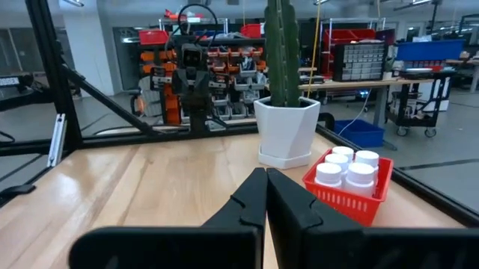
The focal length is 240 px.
(1) closest to cam between the red basket seen at column 358, row 206 and the cactus seen at column 280, row 16?
Solution: The red basket
(2) Planning a pinch grasp on the bottle seen at column 328, row 170: how wide is it (centimetres)?
Solution: Approx. 3.4 cm
(3) How distant is the red basket seen at column 358, row 206 from the bottle seen at column 328, row 170 (centimetres)?
Solution: Approx. 6.2 cm
